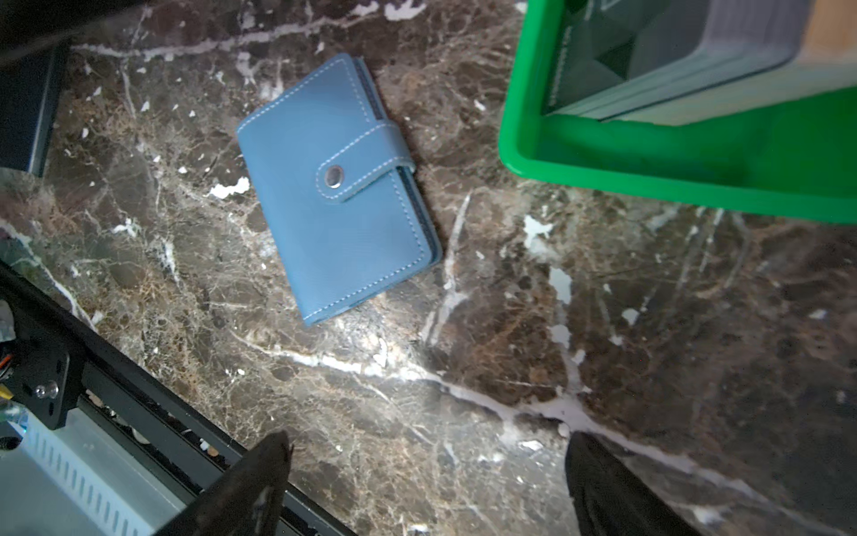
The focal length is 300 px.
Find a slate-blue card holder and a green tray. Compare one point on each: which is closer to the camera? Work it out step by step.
Slate-blue card holder: pixel (328, 161), depth ≈ 14.1 cm
Green tray: pixel (769, 161), depth ≈ 10.6 cm
Compare the depths: 10.6 < 14.1
Closer to the camera: green tray
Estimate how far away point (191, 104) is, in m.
0.191
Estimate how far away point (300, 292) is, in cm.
14.9
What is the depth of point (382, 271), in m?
0.139
